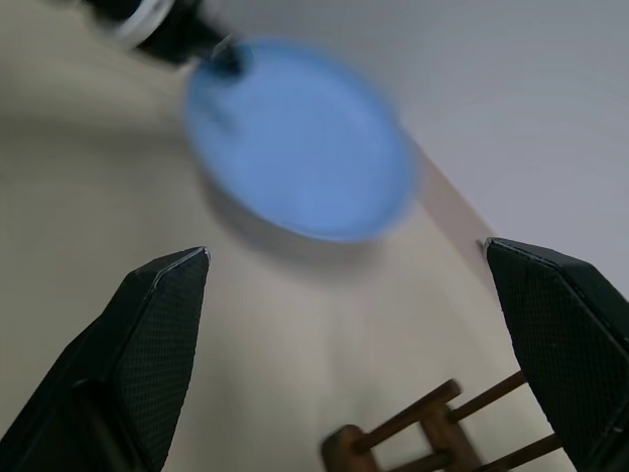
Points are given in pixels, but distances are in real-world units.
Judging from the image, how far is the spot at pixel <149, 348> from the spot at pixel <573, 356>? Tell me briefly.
My estimate is 73mm.
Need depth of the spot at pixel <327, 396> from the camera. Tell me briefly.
It's roughly 264mm from the lens.
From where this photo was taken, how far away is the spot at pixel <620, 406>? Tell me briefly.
Maybe 59mm.
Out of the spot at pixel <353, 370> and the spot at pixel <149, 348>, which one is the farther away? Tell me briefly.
The spot at pixel <353, 370> is more distant.
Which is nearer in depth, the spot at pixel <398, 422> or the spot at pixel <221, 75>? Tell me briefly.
The spot at pixel <398, 422>, I think.
